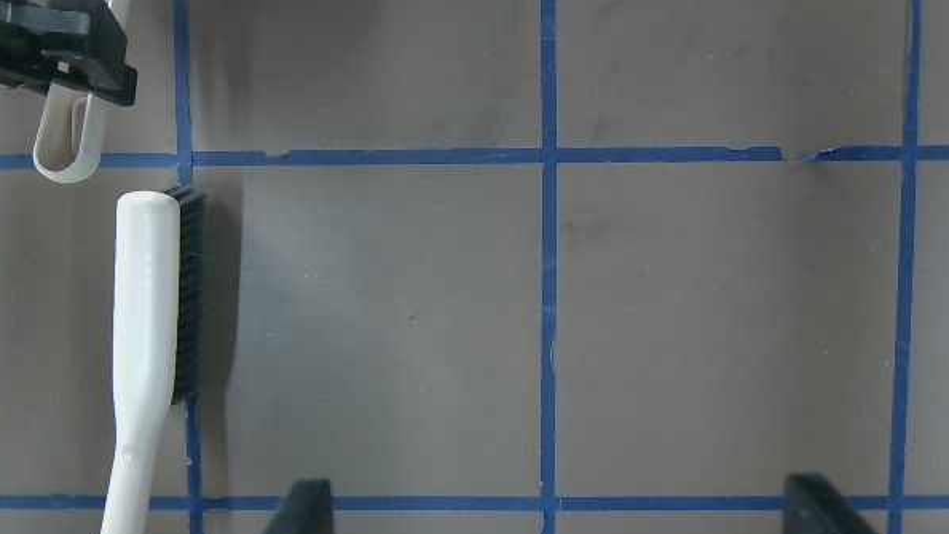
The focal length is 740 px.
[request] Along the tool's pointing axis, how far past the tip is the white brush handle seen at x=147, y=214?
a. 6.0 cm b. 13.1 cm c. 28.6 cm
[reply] c
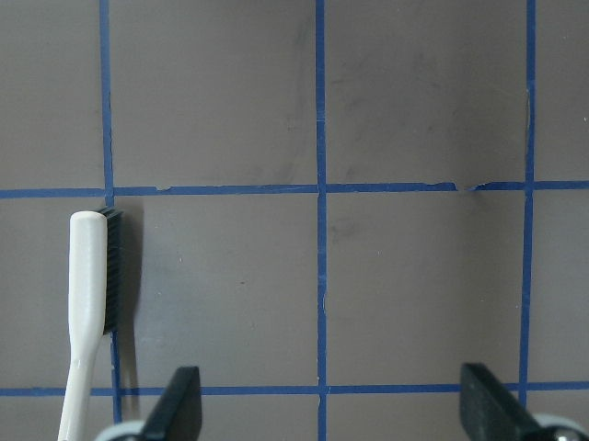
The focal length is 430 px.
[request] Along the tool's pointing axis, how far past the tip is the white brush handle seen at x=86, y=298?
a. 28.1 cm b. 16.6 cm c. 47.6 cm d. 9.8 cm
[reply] a
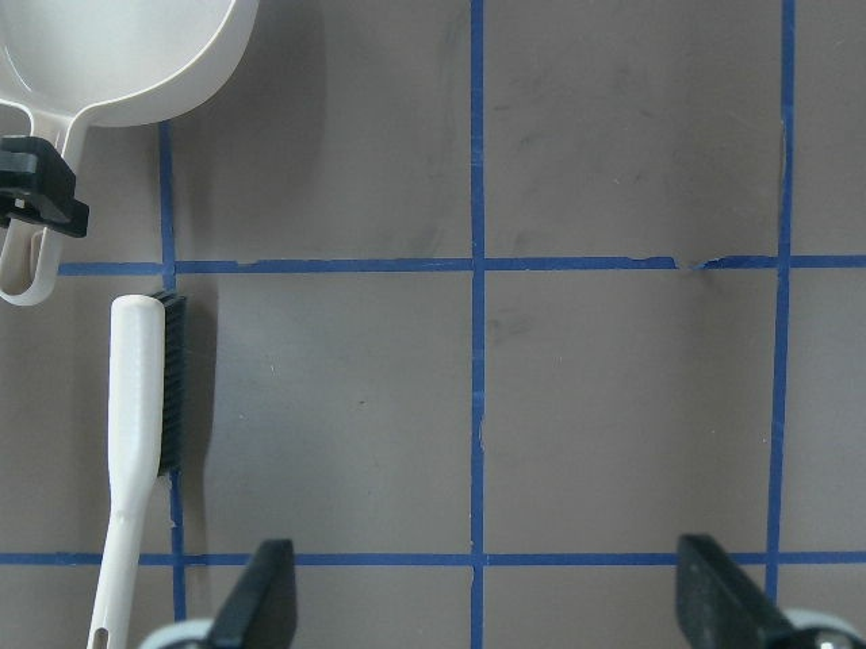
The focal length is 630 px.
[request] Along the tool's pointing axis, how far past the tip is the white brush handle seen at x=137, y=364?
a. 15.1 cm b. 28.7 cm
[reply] b
